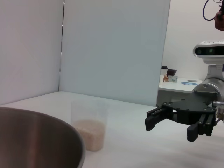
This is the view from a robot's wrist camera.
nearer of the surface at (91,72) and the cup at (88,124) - the cup at (88,124)
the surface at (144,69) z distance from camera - 76.6 cm
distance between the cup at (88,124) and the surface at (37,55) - 44.6 cm
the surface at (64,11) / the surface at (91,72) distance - 25.5 cm
